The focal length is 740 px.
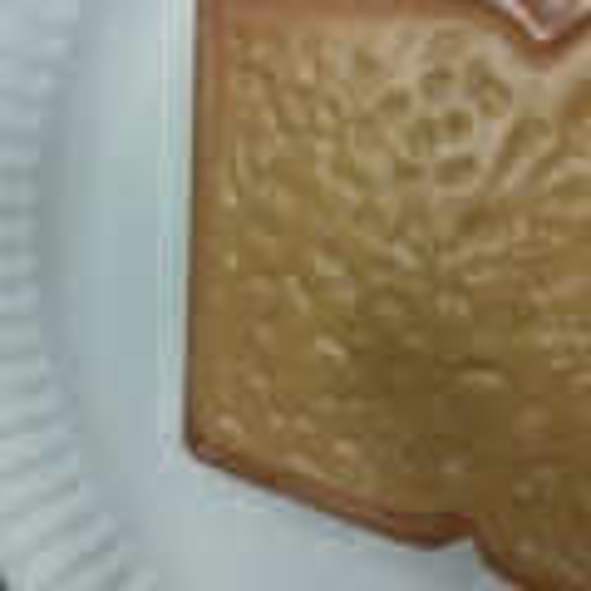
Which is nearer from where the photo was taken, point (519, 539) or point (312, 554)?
point (519, 539)

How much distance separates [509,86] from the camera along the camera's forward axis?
96 mm

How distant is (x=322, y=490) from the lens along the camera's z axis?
0.122 meters

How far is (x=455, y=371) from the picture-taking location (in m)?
0.106

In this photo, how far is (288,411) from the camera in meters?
0.122

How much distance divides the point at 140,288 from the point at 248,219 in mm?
46

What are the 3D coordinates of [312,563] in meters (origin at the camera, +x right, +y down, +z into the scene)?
(-0.001, 0.047, 0.144)

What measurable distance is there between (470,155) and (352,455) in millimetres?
50

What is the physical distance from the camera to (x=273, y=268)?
118mm

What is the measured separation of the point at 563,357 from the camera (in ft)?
0.326

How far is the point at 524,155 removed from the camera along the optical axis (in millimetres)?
97

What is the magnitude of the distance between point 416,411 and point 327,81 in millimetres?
50

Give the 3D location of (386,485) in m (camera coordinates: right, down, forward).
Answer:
(0.010, 0.026, 0.116)

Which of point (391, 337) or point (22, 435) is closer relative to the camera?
point (391, 337)

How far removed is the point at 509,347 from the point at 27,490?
0.115 meters

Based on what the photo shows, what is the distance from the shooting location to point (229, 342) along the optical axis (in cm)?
12.6

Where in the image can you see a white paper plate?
(115, 307)
